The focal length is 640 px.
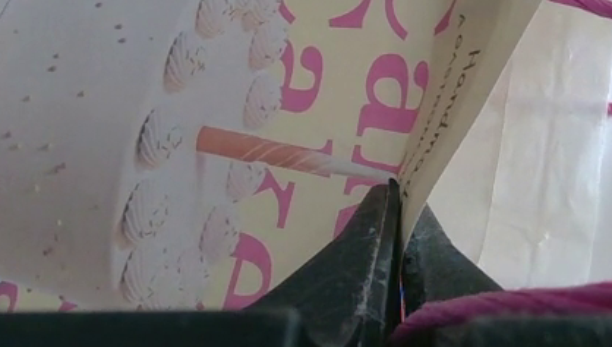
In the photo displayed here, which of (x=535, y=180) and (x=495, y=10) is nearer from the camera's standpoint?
(x=495, y=10)

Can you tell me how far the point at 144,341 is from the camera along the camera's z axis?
0.036 metres

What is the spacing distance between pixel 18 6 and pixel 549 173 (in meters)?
0.187

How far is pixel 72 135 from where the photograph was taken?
0.160 m

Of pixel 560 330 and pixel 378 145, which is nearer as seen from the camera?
pixel 560 330

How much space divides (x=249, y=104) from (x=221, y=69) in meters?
0.011

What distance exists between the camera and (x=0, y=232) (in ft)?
0.547

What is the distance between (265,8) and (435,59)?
4.7 cm

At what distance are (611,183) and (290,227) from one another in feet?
0.466

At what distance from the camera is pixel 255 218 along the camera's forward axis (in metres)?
0.167

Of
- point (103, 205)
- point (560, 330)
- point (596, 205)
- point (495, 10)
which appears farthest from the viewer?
point (596, 205)

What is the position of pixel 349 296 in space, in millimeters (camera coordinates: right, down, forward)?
(6, 17, 87)

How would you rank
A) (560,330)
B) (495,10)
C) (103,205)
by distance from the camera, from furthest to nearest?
1. (103,205)
2. (495,10)
3. (560,330)

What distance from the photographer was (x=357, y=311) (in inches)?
3.22

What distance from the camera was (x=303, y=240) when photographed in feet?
0.538

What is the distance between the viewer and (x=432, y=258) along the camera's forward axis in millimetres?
101

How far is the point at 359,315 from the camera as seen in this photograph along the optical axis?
80 millimetres

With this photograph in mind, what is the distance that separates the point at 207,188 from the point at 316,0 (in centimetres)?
5.6

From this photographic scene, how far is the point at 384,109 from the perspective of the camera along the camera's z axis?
158 mm

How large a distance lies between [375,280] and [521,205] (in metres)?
0.164

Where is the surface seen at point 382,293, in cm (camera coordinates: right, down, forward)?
(1.1, 1.7, 9.2)

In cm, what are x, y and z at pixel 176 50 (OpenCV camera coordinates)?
(-3.0, -3.0, 15.7)
